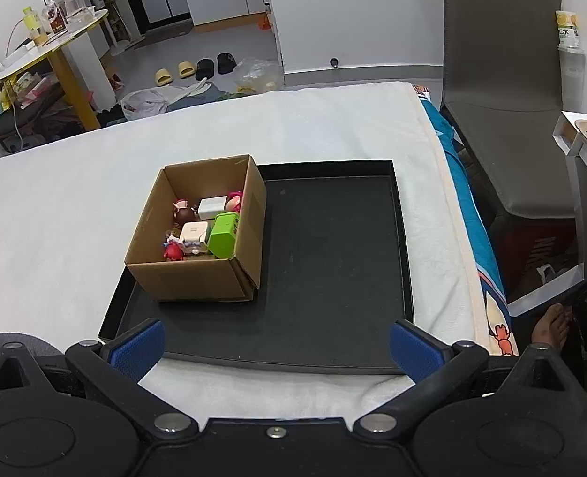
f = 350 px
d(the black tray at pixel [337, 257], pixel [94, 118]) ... 1337mm.
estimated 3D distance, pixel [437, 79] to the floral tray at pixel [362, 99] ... Not in the image.
